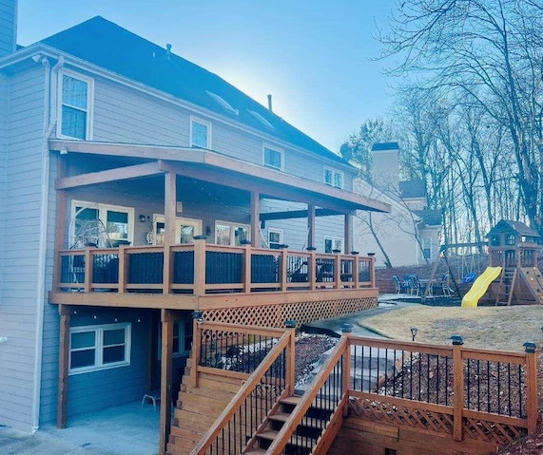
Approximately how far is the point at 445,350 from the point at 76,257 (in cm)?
754

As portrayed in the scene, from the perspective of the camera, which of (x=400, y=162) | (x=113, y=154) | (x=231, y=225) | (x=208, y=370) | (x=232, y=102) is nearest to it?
(x=208, y=370)

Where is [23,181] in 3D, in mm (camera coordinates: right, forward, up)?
(-5450, 10070, 1002)

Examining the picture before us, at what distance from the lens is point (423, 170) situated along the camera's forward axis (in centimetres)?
3182

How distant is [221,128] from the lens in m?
14.6

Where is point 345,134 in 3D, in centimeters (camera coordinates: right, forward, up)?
(623, 3942, 784)

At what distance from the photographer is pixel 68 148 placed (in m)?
9.56

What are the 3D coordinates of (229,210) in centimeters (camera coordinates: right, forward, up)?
(-131, 1450, 53)

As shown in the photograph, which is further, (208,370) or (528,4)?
(208,370)

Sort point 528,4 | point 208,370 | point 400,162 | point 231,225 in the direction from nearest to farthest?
point 528,4, point 208,370, point 231,225, point 400,162

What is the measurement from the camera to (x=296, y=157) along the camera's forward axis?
1816cm

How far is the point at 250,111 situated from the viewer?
18.4 m

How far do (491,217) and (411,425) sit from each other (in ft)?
86.7

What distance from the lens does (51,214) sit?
981 cm

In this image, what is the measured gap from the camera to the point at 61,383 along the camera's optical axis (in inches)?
376

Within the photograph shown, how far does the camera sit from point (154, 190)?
477 inches

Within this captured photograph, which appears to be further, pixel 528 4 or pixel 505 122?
pixel 505 122

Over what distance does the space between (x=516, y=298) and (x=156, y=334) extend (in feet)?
36.9

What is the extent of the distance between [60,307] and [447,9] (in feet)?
28.8

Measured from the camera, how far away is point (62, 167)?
10.00 m

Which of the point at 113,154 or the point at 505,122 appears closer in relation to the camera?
the point at 113,154

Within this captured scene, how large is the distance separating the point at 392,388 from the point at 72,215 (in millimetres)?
7674

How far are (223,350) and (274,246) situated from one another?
754 centimetres
